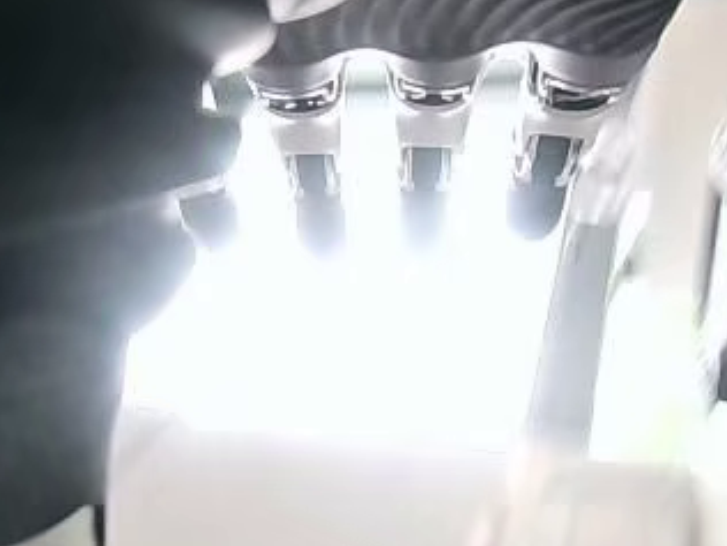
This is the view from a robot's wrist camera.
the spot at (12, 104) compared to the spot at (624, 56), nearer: spot at (12, 104)
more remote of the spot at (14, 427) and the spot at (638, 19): spot at (638, 19)
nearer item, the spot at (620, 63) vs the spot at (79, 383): spot at (79, 383)
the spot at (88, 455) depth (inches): 2.7
